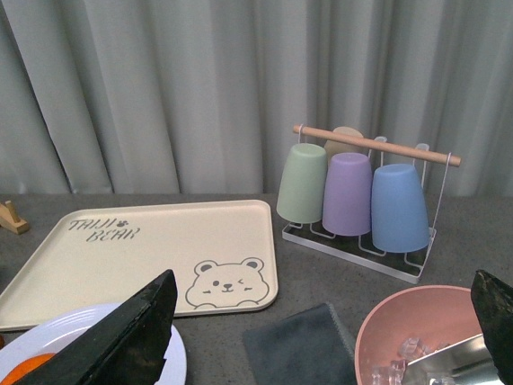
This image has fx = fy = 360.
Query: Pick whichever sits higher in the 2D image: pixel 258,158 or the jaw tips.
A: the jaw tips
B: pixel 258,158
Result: B: pixel 258,158
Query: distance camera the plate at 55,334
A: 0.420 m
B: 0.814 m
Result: A: 0.420 m
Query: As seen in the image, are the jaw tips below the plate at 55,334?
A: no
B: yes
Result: A: no
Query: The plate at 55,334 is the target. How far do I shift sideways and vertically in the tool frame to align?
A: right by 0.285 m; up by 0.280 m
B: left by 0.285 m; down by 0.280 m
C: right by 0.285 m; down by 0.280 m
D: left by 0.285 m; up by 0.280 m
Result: B: left by 0.285 m; down by 0.280 m
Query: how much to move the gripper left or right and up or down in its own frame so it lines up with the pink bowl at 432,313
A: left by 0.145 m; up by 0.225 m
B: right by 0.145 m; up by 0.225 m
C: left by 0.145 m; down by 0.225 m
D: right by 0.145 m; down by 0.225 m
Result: D: right by 0.145 m; down by 0.225 m
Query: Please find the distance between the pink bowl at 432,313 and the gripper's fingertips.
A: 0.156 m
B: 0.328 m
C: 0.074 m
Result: B: 0.328 m
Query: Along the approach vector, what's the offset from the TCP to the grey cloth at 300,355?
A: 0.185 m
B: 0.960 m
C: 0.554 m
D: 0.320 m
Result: A: 0.185 m
